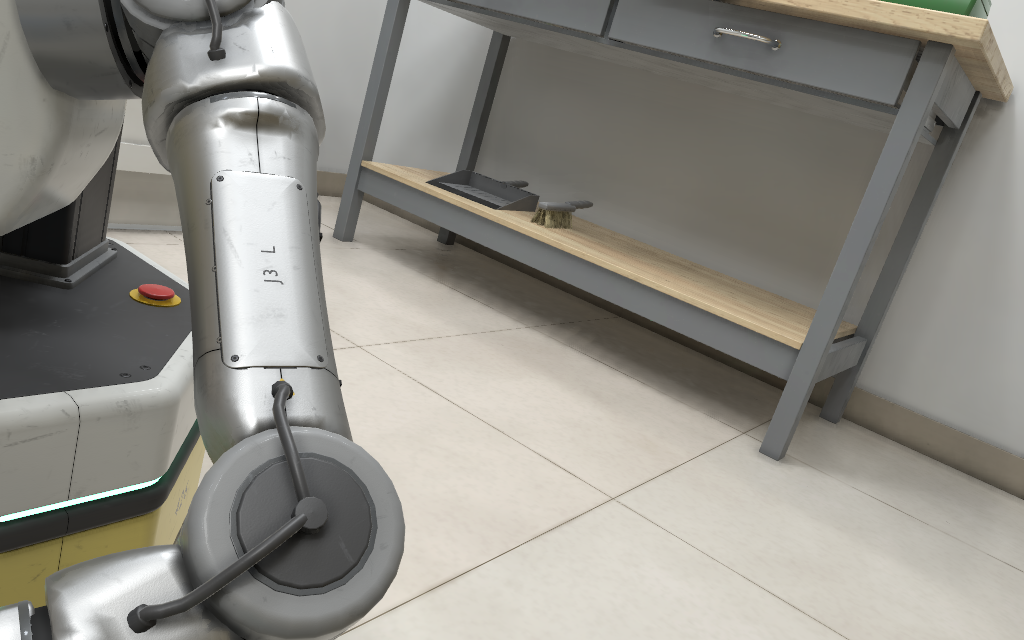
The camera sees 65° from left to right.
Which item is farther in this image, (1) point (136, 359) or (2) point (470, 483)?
(2) point (470, 483)

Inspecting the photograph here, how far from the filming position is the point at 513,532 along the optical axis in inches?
42.31

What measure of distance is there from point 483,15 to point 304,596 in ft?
6.308

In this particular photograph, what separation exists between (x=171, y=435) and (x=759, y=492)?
3.631ft

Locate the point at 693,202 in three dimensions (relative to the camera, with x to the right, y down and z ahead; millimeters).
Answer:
(523, -339, 2307)

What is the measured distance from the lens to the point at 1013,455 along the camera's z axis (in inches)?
73.94

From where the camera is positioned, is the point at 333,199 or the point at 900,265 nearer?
the point at 900,265

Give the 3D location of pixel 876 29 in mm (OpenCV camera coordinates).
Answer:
(676, -539, 1483)

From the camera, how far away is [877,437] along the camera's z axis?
2016mm

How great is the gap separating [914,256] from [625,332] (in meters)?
0.765

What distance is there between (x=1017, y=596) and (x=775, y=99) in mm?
1162

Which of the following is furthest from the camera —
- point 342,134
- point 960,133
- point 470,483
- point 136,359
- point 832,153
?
point 342,134

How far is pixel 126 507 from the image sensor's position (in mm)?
629

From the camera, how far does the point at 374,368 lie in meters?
1.484

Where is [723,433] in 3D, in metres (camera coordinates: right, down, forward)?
(0.451, 0.242, 1.705)

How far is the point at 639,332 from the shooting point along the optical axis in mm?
2340

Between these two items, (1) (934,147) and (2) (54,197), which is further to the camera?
(1) (934,147)

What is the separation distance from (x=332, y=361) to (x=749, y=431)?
1478 mm

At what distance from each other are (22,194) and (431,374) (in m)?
1.004

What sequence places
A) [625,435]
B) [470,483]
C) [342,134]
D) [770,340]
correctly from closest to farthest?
[470,483], [625,435], [770,340], [342,134]

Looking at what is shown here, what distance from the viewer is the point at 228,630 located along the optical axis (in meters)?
0.345

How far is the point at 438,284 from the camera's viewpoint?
2.197 meters

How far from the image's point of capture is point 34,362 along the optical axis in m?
0.604
